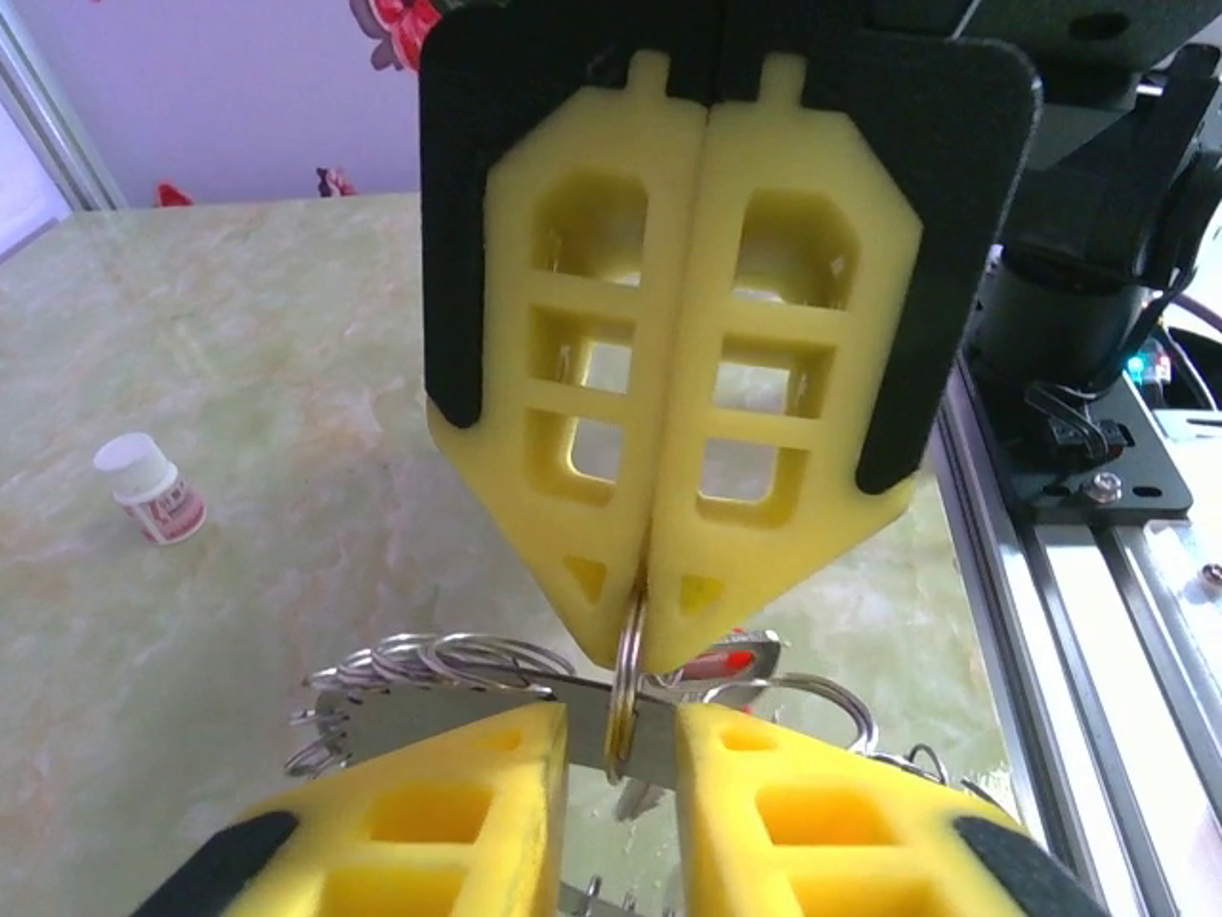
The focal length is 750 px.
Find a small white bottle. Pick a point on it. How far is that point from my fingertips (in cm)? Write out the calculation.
Where the fingertips would meet: at (619, 692), depth ≈ 9.5 cm
Small white bottle: at (159, 501), depth ≈ 34.7 cm
Forward = object depth − fingertip depth = 34.7 − 9.5 = 25.2 cm
Right of the fingertips ≈ -21.2 cm
Down from the fingertips ≈ -0.9 cm
Distance = √(forward² + right² + down²) = √(25.2² + (-21.2)² + (-0.9)²) = 32.9 cm
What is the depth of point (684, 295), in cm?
7.1
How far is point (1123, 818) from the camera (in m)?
0.23
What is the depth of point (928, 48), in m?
0.06
